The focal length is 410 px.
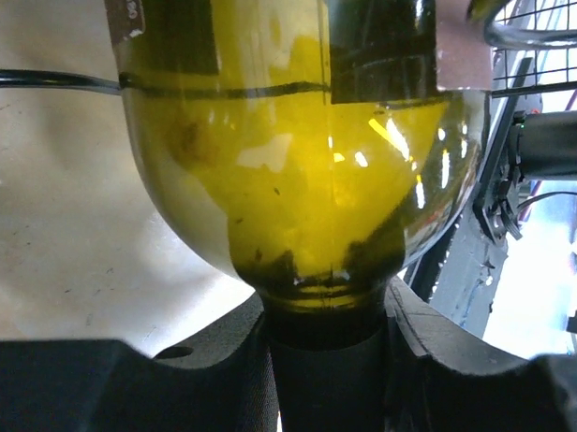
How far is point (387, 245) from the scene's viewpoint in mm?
70

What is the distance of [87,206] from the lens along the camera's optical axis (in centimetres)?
11.9

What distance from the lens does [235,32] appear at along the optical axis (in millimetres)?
55

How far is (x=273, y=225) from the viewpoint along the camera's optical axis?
0.065 m

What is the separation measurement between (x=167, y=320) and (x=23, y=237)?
5.0 cm

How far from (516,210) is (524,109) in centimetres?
10.2

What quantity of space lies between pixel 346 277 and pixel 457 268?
259mm

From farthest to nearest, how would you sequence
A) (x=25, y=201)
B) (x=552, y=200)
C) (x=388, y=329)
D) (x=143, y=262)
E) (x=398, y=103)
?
(x=552, y=200)
(x=143, y=262)
(x=25, y=201)
(x=388, y=329)
(x=398, y=103)

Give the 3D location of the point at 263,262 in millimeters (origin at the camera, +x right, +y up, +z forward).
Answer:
(-4, -8, 69)

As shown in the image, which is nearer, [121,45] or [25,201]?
[121,45]

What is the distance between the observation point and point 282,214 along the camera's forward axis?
0.063m

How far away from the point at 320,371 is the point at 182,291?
0.071 meters

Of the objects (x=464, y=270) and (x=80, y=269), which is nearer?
(x=80, y=269)

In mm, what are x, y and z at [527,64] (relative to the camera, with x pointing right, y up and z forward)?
(245, 156, 387)

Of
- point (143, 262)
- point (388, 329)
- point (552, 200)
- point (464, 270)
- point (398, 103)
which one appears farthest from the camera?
point (552, 200)

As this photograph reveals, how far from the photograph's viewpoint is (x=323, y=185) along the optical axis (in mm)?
61

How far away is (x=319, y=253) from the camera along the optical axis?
6.8 centimetres

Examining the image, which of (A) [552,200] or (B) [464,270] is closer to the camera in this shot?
(B) [464,270]

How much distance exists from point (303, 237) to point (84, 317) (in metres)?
0.086

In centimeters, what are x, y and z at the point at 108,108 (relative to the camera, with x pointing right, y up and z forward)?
(-5.1, 3.1, 12.1)

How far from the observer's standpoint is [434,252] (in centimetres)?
28.7

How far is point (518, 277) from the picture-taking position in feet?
1.361
